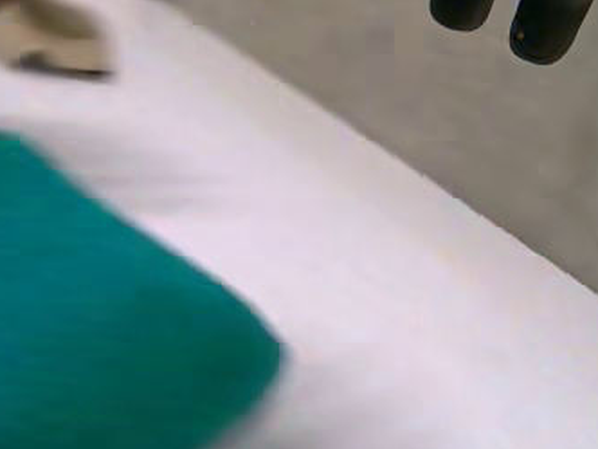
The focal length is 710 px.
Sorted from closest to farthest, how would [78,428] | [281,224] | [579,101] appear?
[78,428]
[281,224]
[579,101]

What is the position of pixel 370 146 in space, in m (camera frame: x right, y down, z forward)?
(0.072, -0.079, 0.736)

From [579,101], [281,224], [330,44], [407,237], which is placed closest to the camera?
[281,224]

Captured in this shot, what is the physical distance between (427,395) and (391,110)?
45.2 cm

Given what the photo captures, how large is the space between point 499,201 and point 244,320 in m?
0.43

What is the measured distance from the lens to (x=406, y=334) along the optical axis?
39.5 cm

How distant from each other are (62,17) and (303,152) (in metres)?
0.22

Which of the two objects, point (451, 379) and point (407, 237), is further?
point (407, 237)

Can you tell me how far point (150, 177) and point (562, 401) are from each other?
10.60 inches

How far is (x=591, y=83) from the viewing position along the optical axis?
2.084 feet

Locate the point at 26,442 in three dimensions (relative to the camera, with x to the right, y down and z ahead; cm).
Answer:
(-8.3, 6.6, 21.0)

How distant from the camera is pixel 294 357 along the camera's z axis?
324mm

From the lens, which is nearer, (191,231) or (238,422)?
(238,422)

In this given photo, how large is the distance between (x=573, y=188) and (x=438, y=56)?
18.4 cm

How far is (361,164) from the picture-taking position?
654mm

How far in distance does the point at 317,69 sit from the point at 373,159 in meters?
0.16

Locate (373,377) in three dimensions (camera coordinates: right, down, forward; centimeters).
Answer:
(3.5, 7.2, 34.0)

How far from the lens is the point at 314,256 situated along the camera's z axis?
1.409 feet

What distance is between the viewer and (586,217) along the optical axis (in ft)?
2.12

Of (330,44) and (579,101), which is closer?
(579,101)

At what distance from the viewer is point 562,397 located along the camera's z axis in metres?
0.42

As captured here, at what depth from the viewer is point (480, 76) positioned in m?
0.69

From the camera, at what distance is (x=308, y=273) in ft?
1.33
